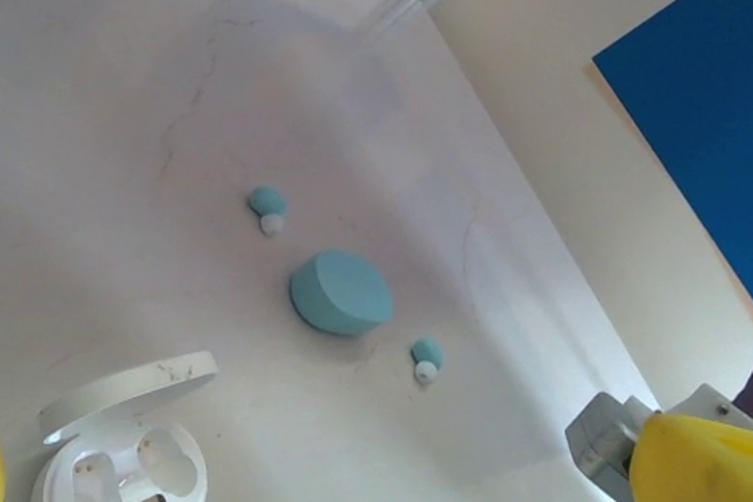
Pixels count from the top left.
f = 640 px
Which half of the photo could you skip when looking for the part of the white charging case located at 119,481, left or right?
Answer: right
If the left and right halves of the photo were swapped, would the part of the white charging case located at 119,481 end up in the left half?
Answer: no
